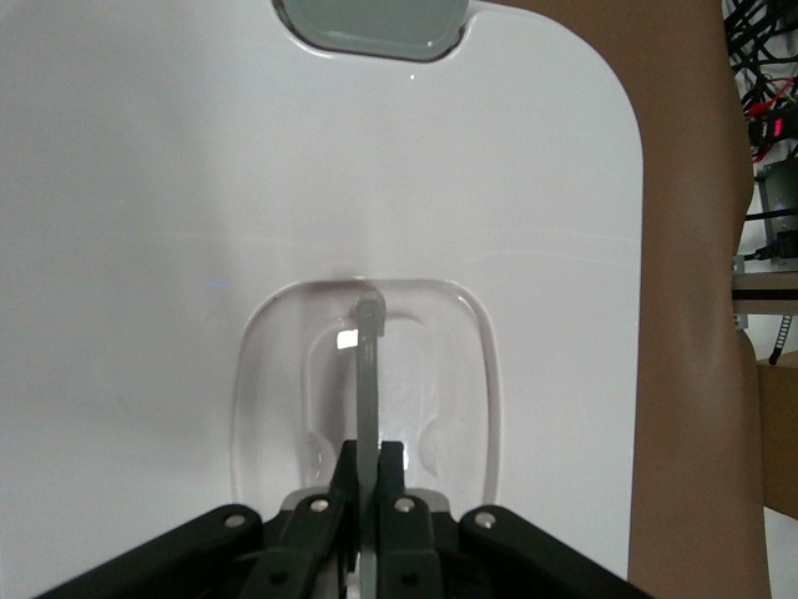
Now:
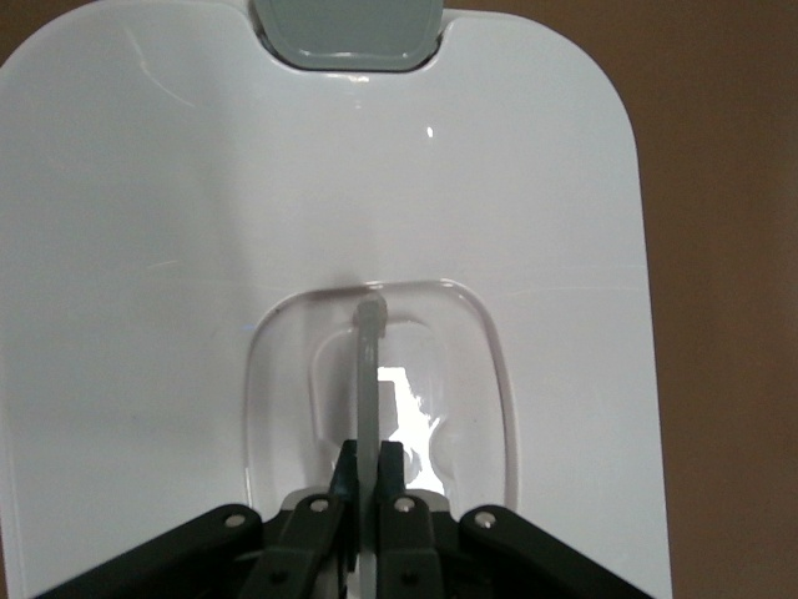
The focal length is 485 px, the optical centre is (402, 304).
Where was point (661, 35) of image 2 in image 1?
hidden
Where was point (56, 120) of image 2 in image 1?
out of view
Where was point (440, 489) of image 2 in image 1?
hidden
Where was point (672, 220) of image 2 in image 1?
hidden
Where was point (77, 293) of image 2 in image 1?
out of view
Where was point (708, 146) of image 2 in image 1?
hidden
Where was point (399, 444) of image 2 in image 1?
moved
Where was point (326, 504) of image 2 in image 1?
on the gripper
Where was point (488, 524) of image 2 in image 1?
on the gripper
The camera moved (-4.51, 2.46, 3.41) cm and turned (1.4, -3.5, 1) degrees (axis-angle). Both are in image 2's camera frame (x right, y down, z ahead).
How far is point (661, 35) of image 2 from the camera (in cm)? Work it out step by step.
Same point in image 1: hidden, so can't triangulate
Estimated depth ≈ 39.8 cm
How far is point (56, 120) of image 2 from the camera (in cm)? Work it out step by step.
Same point in image 1: out of view, so can't triangulate
Estimated depth ≈ 13.7 cm
